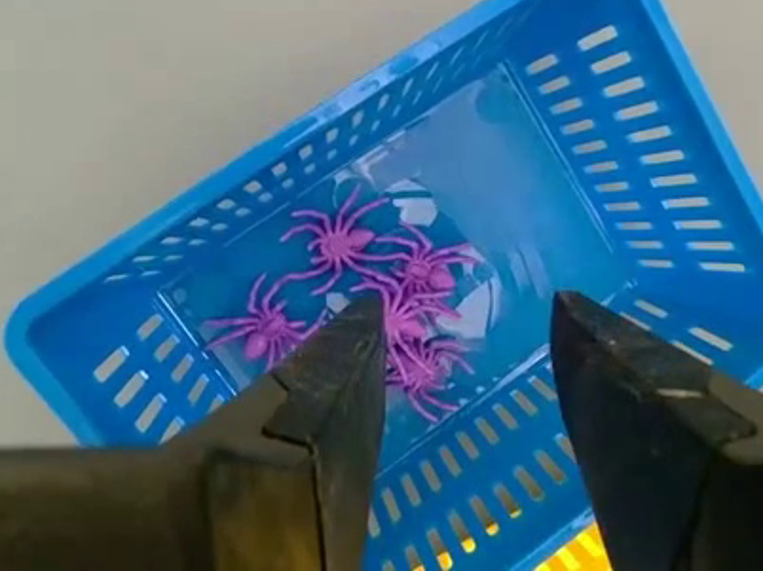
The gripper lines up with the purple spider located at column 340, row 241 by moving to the left.
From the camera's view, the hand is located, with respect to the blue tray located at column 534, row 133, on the left.
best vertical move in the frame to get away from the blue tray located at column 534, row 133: down
